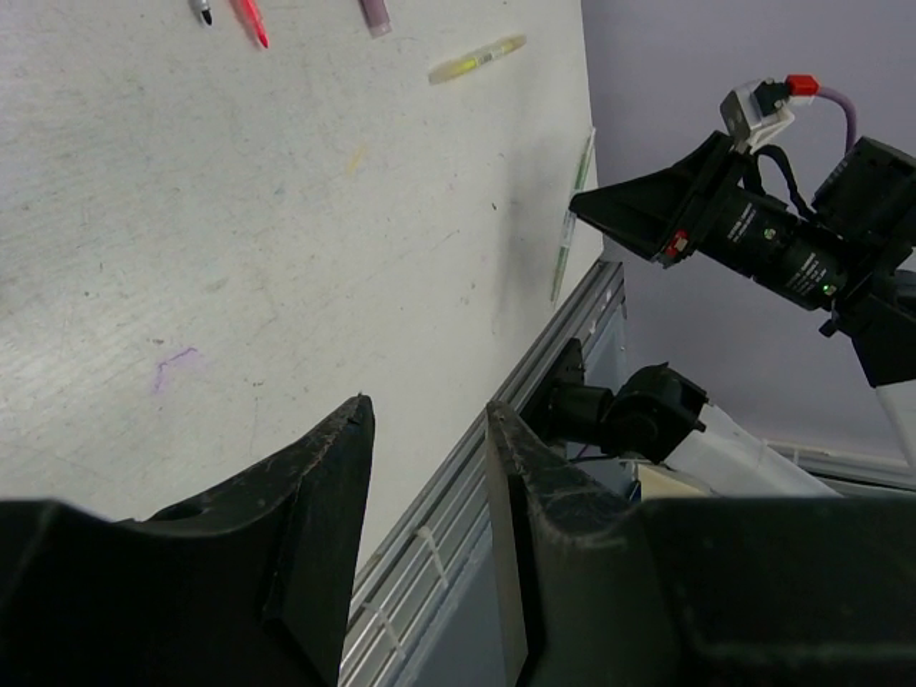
> how far left-right is the yellow pen located at column 501, row 49 relative to the hand
Tell me briefly.
Roughly 4.7 cm to the right.
> what's the forward distance to the yellow pen located at column 501, row 49 from the fingertips along the gripper's axis
Tell me briefly.
40.2 cm in the pointing direction.
